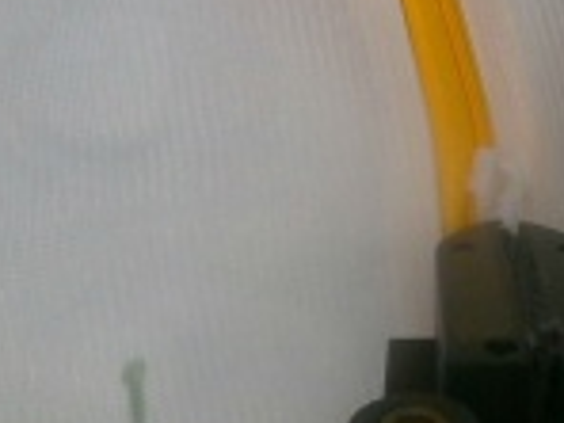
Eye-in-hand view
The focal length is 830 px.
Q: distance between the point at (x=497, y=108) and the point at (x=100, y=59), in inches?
roughly 2.4 in
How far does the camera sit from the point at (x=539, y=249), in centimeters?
I'd estimate 8.8 cm.
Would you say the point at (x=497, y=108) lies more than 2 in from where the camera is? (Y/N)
Y
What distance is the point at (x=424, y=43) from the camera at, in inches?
Maybe 4.0 in.
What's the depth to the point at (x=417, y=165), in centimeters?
Roughly 10.0 cm from the viewpoint.
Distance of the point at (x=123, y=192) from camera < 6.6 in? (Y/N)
Y
